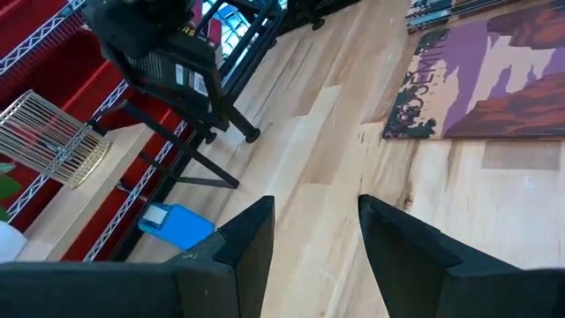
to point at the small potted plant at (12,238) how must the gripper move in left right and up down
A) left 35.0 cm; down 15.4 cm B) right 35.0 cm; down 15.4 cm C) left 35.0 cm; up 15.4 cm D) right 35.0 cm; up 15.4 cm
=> A
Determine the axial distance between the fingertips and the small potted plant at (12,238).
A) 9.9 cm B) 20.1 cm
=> B
